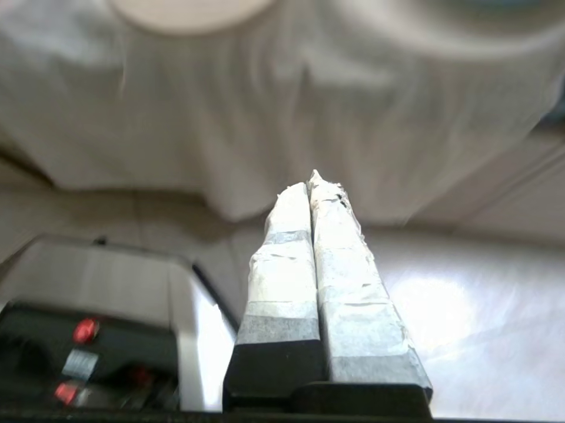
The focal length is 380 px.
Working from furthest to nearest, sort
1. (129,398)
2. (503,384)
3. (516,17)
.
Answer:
1. (503,384)
2. (129,398)
3. (516,17)

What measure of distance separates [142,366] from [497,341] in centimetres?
63.2

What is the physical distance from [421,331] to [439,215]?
0.24m

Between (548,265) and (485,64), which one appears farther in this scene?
(548,265)

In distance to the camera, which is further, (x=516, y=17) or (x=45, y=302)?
(x=45, y=302)

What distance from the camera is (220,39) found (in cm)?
35.5

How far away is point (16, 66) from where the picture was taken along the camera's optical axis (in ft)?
1.26

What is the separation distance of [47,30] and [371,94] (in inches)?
13.03

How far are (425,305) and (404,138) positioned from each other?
1.477 feet

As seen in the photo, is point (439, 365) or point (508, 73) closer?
point (508, 73)

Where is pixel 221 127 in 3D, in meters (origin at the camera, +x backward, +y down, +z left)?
(-0.425, -0.094, 0.068)

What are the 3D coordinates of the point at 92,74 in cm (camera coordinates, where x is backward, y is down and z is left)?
(-39.0, -14.3, 19.8)

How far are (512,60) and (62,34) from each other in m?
0.43

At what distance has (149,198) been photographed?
826 mm

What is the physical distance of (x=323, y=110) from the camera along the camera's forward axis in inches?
15.22

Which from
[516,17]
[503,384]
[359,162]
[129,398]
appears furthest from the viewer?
[503,384]

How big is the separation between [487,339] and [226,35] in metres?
0.70

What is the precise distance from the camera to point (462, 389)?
696 mm

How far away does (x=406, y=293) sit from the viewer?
2.448 ft

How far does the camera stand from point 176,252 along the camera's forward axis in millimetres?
801

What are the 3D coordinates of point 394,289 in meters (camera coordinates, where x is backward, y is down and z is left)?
(-0.750, 0.154, -0.221)

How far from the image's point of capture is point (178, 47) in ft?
1.18

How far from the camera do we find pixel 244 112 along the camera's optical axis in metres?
0.40
